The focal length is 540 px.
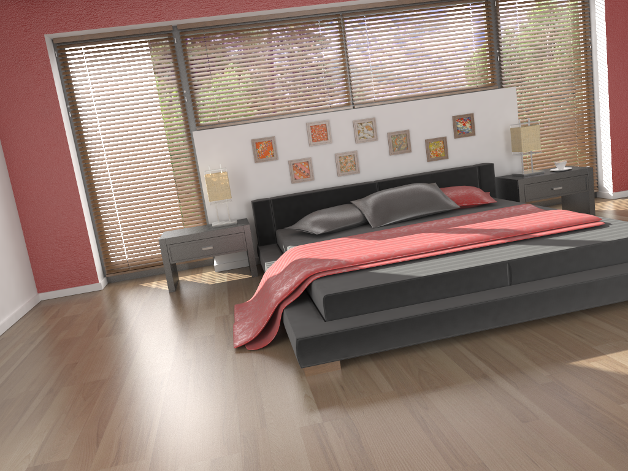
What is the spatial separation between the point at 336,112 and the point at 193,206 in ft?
4.95

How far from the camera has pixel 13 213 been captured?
172 inches

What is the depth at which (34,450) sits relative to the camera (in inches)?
82.7

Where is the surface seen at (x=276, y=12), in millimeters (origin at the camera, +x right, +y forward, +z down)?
(-319, 4672, -1915)

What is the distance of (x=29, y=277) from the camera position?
4.46m

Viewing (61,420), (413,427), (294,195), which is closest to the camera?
(413,427)

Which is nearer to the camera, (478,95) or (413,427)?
(413,427)

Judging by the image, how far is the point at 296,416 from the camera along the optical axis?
6.79 ft

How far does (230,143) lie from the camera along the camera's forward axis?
14.9 feet

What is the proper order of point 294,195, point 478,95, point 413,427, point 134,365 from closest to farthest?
point 413,427 → point 134,365 → point 294,195 → point 478,95

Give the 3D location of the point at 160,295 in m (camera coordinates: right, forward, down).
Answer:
(-1.18, 4.16, 0.46)

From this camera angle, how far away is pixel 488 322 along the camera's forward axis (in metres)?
2.48

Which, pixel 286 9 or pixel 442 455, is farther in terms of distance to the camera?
pixel 286 9

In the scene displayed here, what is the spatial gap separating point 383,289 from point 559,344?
79 cm

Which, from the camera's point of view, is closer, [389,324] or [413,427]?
[413,427]

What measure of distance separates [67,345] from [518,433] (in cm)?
265

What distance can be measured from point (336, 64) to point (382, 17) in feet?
2.02

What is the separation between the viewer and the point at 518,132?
4704 mm

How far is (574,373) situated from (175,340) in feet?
6.77

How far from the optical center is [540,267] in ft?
8.72

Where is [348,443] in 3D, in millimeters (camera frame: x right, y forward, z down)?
(115, 1841, 705)

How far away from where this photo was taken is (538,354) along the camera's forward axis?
229cm

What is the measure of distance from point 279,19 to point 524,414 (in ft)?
13.0
